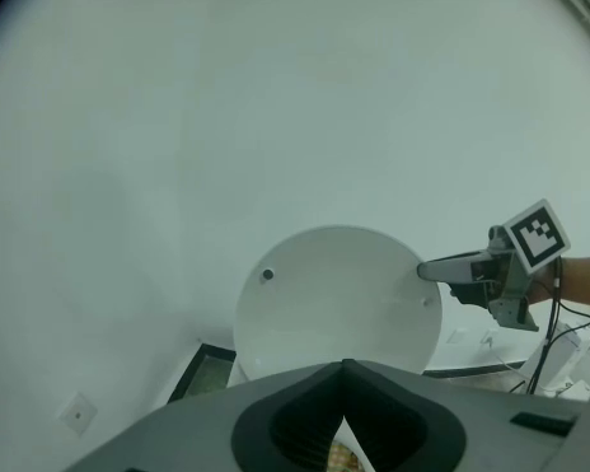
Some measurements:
Please give distance of the point at (452, 176) from the point at (454, 302).
A: 84.5 cm B: 45.6 cm C: 24.6 cm
=> B
how far away is the point at (502, 270) from the camera in this shot
A: 8.6 cm B: 14.5 cm C: 5.1 cm D: 24.4 cm
=> B
Is the point at (397, 307) nearer to the camera than the point at (438, 253), or the other way round?
A: the point at (438, 253) B: the point at (397, 307)
=> B
Work out how far the point at (454, 302) is from the camera's viewpoint.
A: 19.2 cm B: 52.3 cm C: 31.7 cm
=> B
If I'm looking through this camera, how far away is the point at (366, 169)?
A: 50.2 cm B: 108.5 cm
=> A
